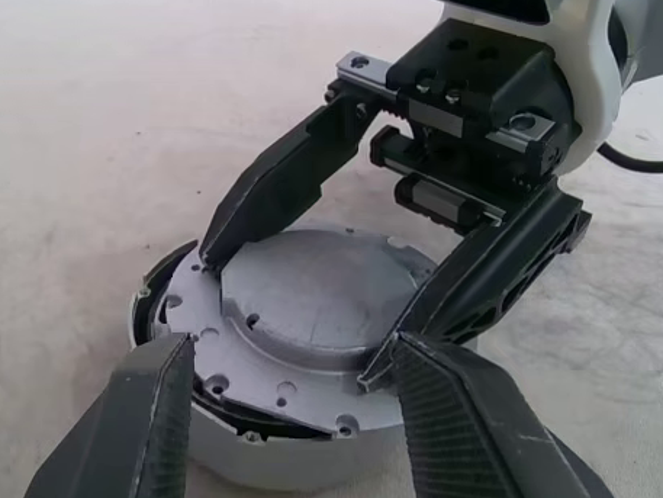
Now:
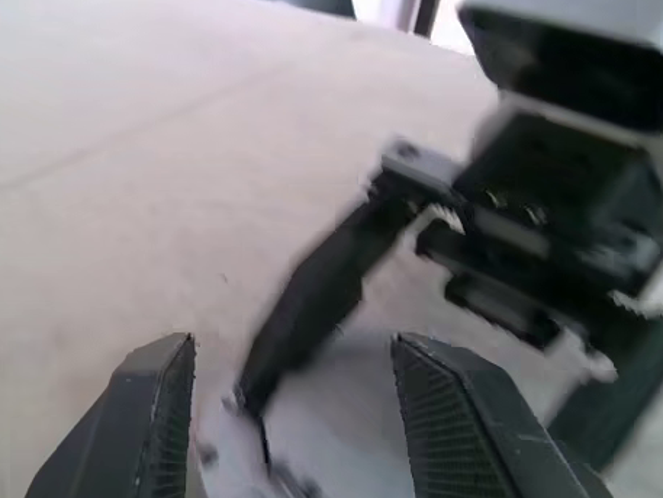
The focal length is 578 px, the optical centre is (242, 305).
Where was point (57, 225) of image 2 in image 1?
[48, 148]
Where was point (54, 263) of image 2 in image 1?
[46, 179]
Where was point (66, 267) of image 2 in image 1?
[56, 182]
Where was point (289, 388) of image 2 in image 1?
[242, 263]
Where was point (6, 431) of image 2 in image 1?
[5, 308]
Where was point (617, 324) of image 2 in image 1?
[511, 199]
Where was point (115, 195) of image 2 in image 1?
[102, 123]
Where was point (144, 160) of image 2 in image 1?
[129, 93]
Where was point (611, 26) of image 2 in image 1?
out of view
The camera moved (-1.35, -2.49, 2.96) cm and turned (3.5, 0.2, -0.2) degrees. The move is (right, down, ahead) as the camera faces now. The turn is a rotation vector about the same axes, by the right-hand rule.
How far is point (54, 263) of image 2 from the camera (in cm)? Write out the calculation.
Same point in image 1: (46, 179)
Lens distortion: small
Corrected for the turn = (46, 179) rotated by (-3.5, -0.2, 0.2) degrees = (46, 215)
Shift in y = 215 - 263 = -48 px
Pixels from centre = 215 - 305 = -90 px
Depth = (focal length * move down - pixels from centre * move ahead) / shift = (578 * (-2.49) - (-90) * 2.96) / (-48) = (-1439.22 - (-266.4)) / (-48) = -1172.82 / (-48) = 24.4 cm
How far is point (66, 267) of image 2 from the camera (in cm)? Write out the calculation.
Same point in image 1: (56, 182)
Lens distortion: small
Corrected for the turn = (56, 182) rotated by (-3.5, -0.2, 0.2) degrees = (56, 218)
Shift in y = 218 - 267 = -49 px
Pixels from centre = 218 - 305 = -87 px
Depth = (focal length * move down - pixels from centre * move ahead) / shift = (578 * (-2.49) - (-87) * 2.96) / (-49) = (-1439.22 - (-257.52)) / (-49) = -1181.7 / (-49) = 24.1 cm
